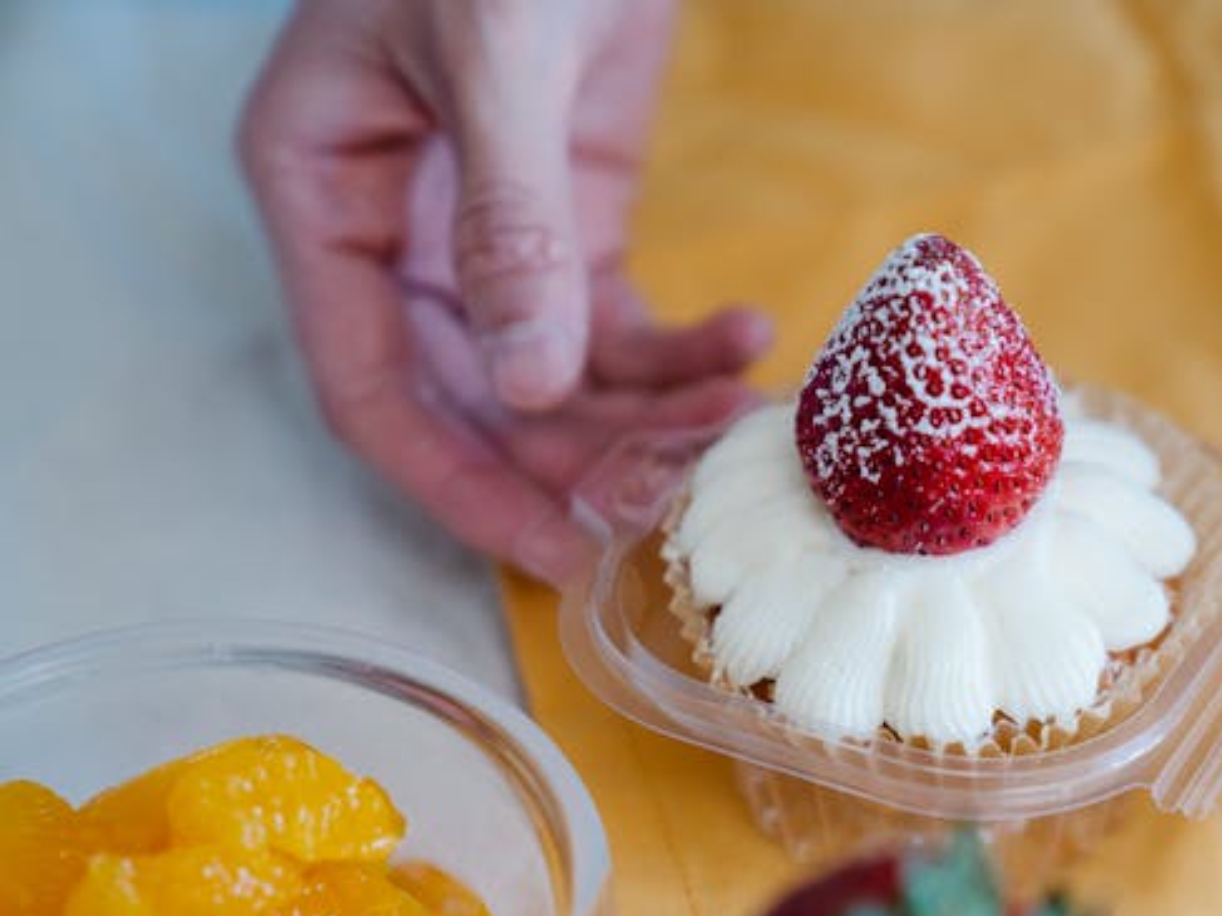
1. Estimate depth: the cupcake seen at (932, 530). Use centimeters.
40.0 cm.
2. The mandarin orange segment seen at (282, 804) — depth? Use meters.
0.353 m.
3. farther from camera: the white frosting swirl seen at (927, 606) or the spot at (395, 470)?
The spot at (395, 470).
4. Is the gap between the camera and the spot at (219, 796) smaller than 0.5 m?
Yep.
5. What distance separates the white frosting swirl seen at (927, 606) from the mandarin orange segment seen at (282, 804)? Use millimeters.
95 mm.
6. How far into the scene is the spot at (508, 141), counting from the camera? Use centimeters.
43.9 cm.
